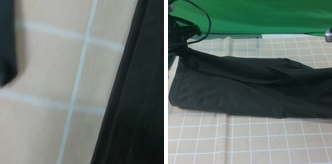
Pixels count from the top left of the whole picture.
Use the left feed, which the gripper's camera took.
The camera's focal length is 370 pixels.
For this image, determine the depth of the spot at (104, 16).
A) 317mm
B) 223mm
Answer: B)
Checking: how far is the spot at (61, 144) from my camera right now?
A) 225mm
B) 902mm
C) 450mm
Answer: A)
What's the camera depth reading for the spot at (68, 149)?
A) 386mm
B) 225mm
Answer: B)
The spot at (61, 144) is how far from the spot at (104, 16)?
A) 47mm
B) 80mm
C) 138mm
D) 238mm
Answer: B)
